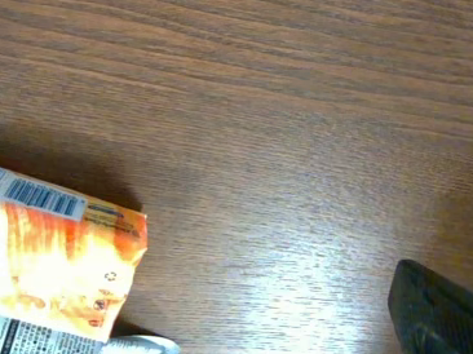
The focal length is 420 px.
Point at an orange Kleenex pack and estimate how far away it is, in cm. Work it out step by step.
Pixel: (49, 244)
Opposite edges: (14, 317), (57, 186)
Size in the image = sqrt((57 - 14)**2 + (317 - 186)**2) = 138 px
True size ~ 5.4 cm
Distance = focal length * true size / size in the image = 420 * 5.4 / 138 = 16.4 cm
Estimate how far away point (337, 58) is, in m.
0.164
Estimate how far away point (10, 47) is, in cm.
15.7
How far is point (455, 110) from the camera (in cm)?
17.4
